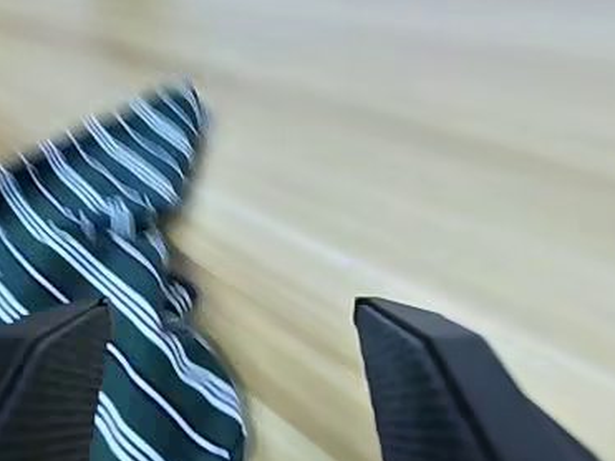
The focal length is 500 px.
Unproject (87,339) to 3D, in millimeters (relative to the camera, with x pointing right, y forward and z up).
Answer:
(-39, 84, -19)

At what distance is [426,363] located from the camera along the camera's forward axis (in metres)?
0.072

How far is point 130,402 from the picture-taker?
0.583ft

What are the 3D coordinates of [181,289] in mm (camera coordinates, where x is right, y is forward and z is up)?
(-59, 231, -28)

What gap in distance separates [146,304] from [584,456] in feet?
0.595

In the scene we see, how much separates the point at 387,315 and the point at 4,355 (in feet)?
0.198

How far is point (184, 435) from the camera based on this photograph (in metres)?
0.173

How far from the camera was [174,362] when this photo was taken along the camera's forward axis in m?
0.191

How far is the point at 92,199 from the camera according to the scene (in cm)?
28.2

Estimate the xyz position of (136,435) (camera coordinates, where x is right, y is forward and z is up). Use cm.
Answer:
(-6.1, 17.0, -7.4)

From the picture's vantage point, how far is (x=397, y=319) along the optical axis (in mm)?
83

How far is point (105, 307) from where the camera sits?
0.308 ft

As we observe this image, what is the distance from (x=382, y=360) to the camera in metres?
0.089

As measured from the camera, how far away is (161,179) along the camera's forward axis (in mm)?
295
